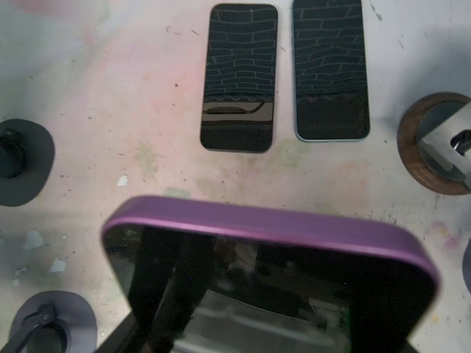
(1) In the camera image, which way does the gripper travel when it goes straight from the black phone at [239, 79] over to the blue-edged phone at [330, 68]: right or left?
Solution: right
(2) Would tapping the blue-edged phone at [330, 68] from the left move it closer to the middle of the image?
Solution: no
